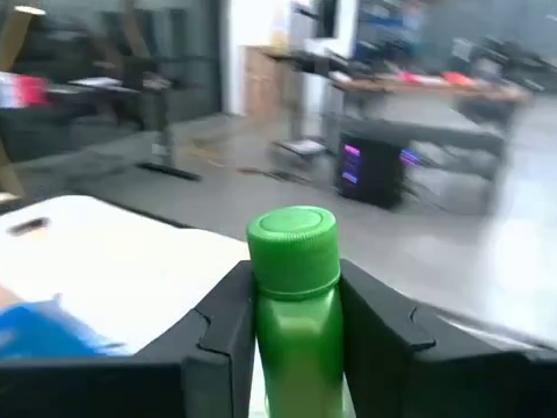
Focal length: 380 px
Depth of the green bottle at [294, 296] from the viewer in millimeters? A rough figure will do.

Approx. 86 mm.

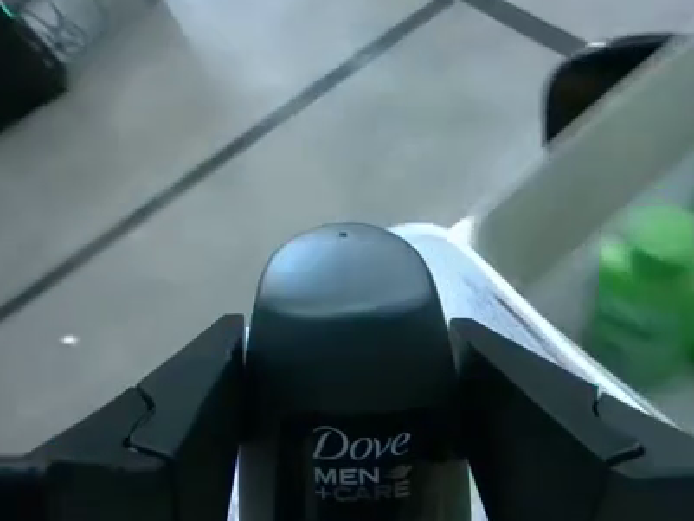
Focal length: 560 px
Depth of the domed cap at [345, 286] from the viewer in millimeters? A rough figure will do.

Approx. 91 mm.

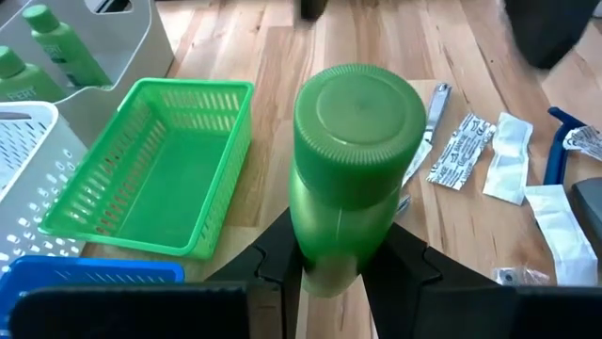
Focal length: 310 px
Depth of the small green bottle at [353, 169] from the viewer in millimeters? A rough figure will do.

Approx. 46 mm.

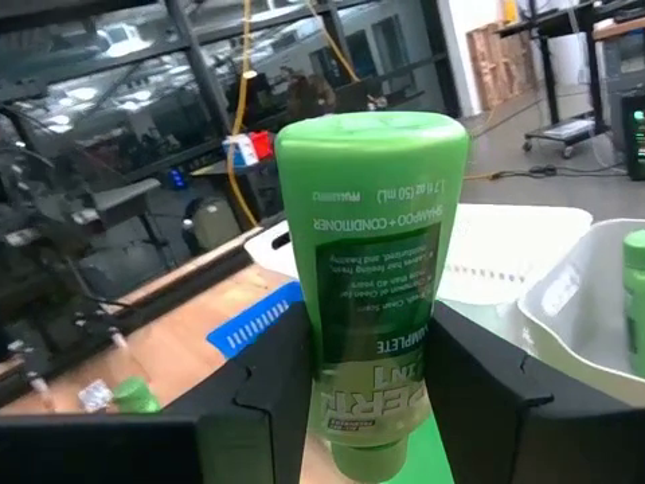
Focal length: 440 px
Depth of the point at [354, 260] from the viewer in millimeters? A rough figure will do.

Approx. 85 mm.

